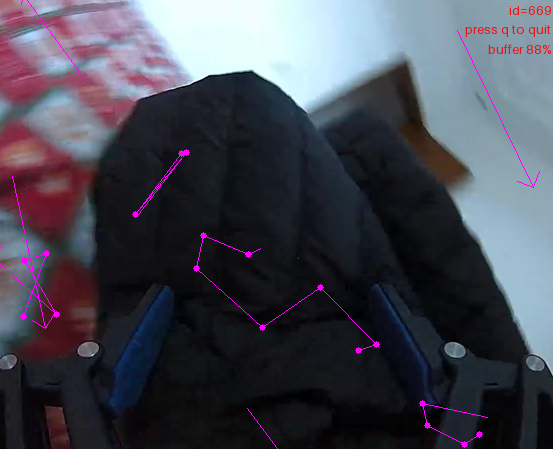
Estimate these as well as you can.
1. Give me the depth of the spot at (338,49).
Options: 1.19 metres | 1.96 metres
1.96 metres
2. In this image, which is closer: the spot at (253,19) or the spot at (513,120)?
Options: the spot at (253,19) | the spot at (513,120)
the spot at (253,19)
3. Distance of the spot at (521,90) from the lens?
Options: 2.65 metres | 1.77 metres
1.77 metres
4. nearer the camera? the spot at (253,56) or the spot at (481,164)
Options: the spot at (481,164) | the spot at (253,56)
the spot at (253,56)
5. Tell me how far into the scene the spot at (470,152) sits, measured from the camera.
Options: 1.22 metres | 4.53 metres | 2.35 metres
2.35 metres
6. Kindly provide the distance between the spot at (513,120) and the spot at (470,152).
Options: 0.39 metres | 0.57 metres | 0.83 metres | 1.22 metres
0.57 metres
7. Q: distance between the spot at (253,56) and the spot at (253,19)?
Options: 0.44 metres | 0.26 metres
0.26 metres
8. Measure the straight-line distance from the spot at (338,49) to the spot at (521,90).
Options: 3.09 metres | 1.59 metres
1.59 metres
